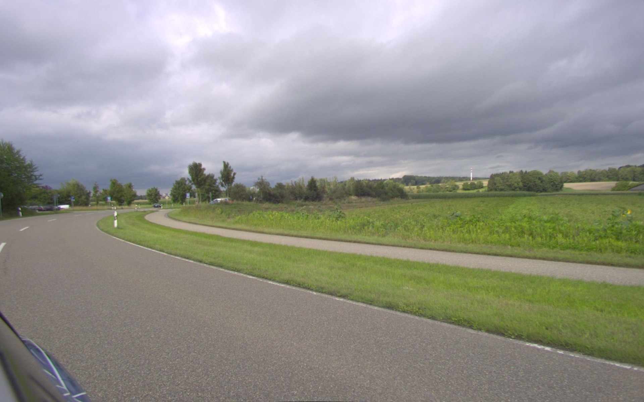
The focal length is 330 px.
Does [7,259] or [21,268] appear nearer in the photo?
[21,268]

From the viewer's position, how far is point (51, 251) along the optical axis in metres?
11.5

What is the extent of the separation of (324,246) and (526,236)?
22.7 ft

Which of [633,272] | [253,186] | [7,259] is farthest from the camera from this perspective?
[253,186]

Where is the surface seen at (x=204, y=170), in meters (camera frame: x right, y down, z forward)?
(-17.69, -4.47, 52.48)

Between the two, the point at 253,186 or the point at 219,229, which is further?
the point at 253,186

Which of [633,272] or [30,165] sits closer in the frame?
[633,272]

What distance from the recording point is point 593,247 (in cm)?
913

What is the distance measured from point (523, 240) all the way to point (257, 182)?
57.8m

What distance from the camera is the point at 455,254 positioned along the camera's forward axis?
9.90 metres

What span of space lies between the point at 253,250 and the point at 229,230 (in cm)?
967

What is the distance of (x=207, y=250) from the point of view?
1161cm

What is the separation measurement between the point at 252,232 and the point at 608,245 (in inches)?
588

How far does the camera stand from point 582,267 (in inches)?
305

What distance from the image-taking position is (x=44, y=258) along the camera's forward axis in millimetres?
9913

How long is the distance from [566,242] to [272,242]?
1026cm

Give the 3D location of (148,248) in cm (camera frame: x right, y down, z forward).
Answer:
(-605, 169, 1197)

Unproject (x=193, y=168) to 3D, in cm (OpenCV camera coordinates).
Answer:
(-1908, -478, 5161)

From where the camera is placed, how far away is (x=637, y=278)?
663cm

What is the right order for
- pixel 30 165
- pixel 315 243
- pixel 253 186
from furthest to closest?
pixel 253 186 → pixel 30 165 → pixel 315 243

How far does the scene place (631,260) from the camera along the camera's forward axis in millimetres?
8218

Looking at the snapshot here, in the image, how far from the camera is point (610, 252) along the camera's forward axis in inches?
345

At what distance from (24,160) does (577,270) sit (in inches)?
2345
